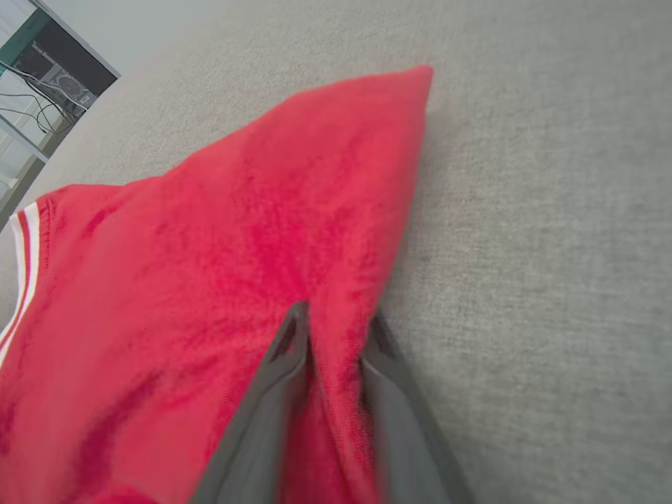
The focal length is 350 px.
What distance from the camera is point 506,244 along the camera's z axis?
9.4cm

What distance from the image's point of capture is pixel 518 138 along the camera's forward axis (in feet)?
0.344

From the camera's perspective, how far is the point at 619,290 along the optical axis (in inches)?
3.05

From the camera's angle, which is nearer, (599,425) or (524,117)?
(599,425)

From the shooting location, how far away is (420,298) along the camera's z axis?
3.93 inches

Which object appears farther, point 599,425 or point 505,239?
point 505,239

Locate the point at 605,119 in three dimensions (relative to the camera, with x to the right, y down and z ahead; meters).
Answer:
(0.074, -0.036, 0.094)

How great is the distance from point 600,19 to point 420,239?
9.3cm

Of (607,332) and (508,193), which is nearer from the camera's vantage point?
(607,332)

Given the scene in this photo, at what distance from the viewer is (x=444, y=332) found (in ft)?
0.304

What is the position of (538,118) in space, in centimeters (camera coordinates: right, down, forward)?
(6.1, -4.0, 10.4)

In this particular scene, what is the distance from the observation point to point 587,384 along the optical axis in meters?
0.074

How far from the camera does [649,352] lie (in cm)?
7.1

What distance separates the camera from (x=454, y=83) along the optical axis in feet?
0.417

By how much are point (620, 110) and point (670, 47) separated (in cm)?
2.5

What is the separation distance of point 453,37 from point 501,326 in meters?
0.120

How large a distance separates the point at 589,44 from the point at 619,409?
0.106m

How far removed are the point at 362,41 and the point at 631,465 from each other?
0.187 meters

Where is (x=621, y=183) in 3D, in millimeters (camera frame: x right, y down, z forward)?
(71, -17, 86)

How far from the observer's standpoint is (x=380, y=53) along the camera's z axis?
0.160 meters
